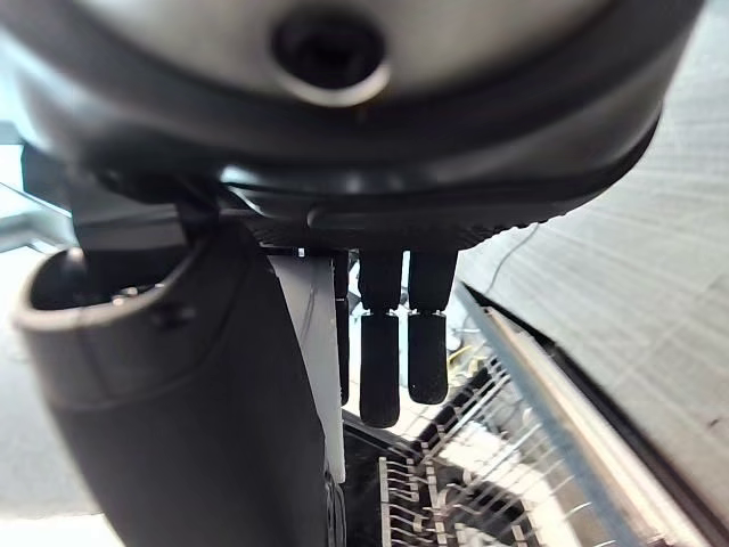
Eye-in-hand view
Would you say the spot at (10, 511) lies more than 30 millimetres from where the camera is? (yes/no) yes
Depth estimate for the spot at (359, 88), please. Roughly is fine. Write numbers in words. forty-four millimetres
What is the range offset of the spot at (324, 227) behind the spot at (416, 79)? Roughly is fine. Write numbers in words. twenty-two millimetres
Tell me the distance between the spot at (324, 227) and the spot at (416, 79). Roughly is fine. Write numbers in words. thirty millimetres
